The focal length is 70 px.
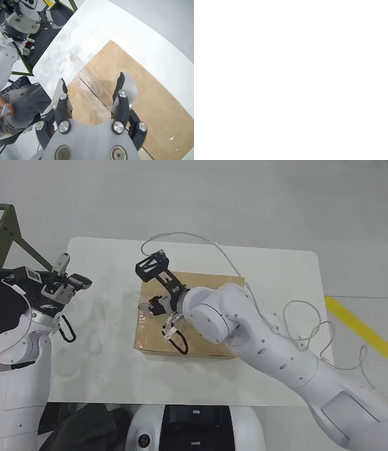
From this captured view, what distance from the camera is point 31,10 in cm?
16.4

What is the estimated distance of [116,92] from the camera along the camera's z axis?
0.096 m

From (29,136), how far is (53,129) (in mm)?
1830

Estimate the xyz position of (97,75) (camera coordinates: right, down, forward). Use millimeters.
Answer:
(6, -3, 175)

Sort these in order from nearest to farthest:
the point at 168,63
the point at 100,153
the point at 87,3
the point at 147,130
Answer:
the point at 100,153
the point at 147,130
the point at 168,63
the point at 87,3

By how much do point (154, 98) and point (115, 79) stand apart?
9.2cm

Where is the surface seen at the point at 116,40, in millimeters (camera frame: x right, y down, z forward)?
(106, -170, 330)

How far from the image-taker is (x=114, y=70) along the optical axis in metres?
0.168

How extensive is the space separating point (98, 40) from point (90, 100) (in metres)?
0.296

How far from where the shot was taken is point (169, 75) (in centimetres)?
26.6

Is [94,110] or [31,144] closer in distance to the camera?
[94,110]

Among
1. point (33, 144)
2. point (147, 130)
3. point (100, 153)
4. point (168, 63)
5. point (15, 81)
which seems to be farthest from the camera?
point (33, 144)

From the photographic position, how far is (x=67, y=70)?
1.236 ft

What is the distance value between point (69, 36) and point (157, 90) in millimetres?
442

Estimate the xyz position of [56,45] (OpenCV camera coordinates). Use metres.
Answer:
(-0.217, -0.178, 0.405)

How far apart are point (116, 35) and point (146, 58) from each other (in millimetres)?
174

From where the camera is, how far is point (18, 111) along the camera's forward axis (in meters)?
0.444

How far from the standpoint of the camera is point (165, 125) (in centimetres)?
13.5

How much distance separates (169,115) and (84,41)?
41.1 cm

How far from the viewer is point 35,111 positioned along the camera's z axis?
1.589 feet

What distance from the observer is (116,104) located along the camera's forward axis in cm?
8.0

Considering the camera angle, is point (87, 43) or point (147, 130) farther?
point (87, 43)

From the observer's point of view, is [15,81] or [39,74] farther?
[15,81]
